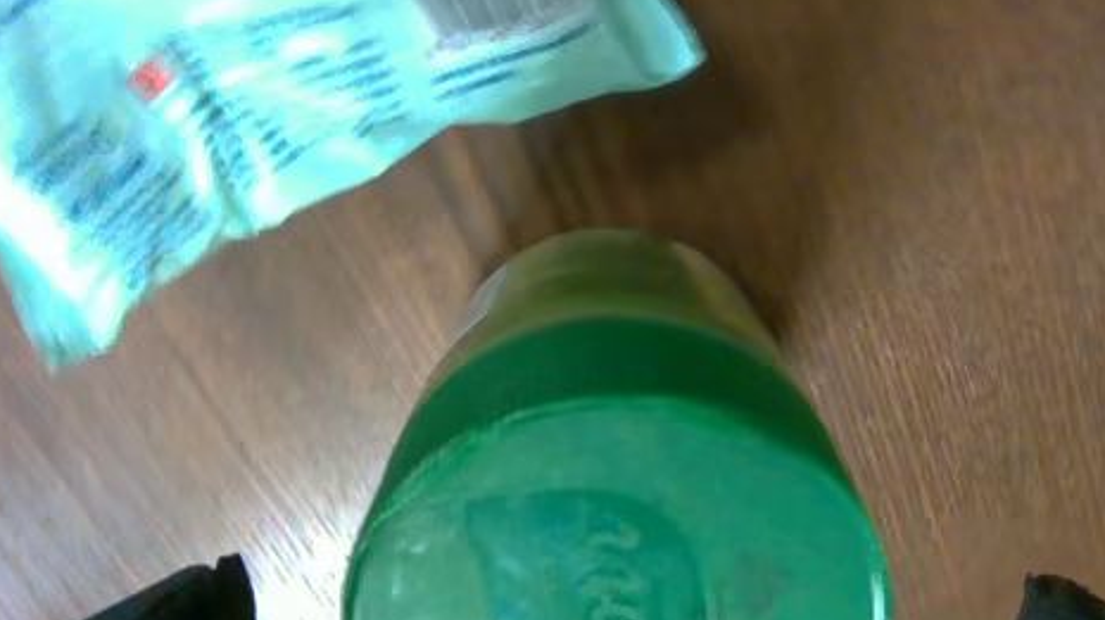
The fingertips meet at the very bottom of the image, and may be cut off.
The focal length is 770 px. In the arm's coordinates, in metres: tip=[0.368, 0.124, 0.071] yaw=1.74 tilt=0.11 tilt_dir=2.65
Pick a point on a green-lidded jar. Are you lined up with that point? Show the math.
Green-lidded jar: pixel (616, 583)
Spot straight below the gripper: (611, 617)
Gap right in the picture ≈ 0.001 m
Gap up in the picture ≈ 0.010 m
Picture right, in the arm's axes = (cos(yaw), sin(yaw)) = (cos(1.74), sin(1.74)) = (-0.168, 0.986)
Picture up, in the arm's axes = (-sin(yaw), cos(yaw)) = (-0.986, -0.168)
Move = gap right × picture right + gap up × picture up = 0.001 × (-0.168, 0.986) + 0.010 × (-0.986, -0.168) = (-0.010, -0.001) m
Target = tip + move = (0.368, 0.124) + (-0.010, -0.001) = (0.358, 0.123) m
Length of the move = √((-0.010)² + (-0.001)²) = 0.010 m
Lined up (within 0.02 m)? 0.010 < 0.02, so yes
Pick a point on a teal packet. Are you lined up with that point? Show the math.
Teal packet: pixel (148, 74)
Spot straight below the gripper: (611, 617)
Gap right in the picture ≈ -0.067 m
Gap up in the picture ≈ 0.062 m
Picture right, in the arm's axes = (cos(yaw), sin(yaw)) = (cos(1.74), sin(1.74)) = (-0.168, 0.986)
Picture up, in the arm's axes = (-sin(yaw), cos(yaw)) = (-0.986, -0.168)
Move = gap right × picture right + gap up × picture up = -0.067 × (-0.168, 0.986) + 0.062 × (-0.986, -0.168) = (-0.050, -0.076) m
Target = tip + move = (0.368, 0.124) + (-0.050, -0.076) = (0.318, 0.048) m
Length of the move = √((-0.050)² + (-0.076)²) = 0.091 m
Lined up (within 0.02 m)? 0.091 ≥ 0.02, so no
